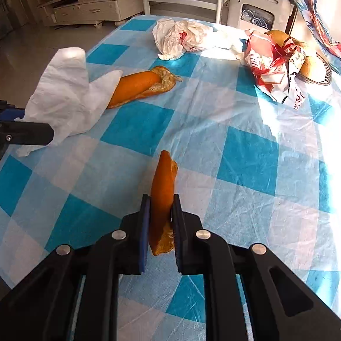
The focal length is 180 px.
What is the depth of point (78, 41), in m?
1.19
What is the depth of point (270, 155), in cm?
14.8
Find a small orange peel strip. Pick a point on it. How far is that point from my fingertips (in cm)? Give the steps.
Where the fingertips would meet: pixel (162, 206), depth ~ 12.9 cm
Small orange peel strip: pixel (162, 192), depth ~ 11.3 cm
Forward = object depth - fingertip depth = 11.3 - 12.9 = -1.6 cm
Right of the fingertips ~ 0.0 cm
Down from the fingertips ~ -1.4 cm
Straight-line distance = sqrt(forward**2 + right**2 + down**2) = sqrt((-1.6)**2 + 0.0**2 + (-1.4)**2) = 2.1 cm
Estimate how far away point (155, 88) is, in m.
0.18
